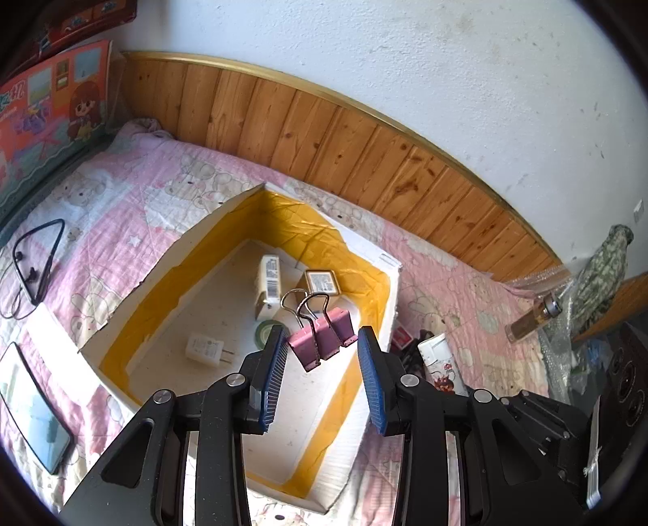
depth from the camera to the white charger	0.253 m.
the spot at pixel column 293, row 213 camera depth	0.339 m.
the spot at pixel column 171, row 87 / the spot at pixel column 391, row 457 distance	0.842 m.
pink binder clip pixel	column 322, row 338
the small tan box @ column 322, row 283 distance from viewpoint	0.344 m.
